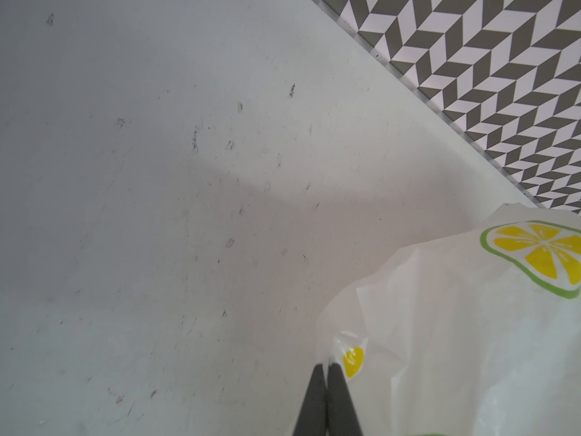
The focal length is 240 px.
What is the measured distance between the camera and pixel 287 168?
0.210 m

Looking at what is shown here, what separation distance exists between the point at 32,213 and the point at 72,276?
37 mm

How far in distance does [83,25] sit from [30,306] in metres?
0.161

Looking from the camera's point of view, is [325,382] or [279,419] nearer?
[325,382]

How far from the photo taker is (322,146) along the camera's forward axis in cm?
23.2

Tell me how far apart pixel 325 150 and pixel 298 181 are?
0.045m

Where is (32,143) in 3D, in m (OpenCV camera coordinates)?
(-0.141, -0.038, 0.150)

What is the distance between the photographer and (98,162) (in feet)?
0.522

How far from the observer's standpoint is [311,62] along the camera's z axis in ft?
0.815

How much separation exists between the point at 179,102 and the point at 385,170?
19.9 cm

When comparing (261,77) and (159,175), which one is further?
(261,77)

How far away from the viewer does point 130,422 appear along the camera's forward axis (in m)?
0.135

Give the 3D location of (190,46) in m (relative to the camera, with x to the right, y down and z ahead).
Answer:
(-0.076, -0.122, 0.201)

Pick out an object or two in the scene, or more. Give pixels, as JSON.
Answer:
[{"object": "plastic bag", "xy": [474, 340]}]

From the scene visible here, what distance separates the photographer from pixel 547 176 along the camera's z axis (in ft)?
1.148

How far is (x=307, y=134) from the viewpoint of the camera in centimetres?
22.8

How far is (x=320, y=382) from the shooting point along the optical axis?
0.075 meters
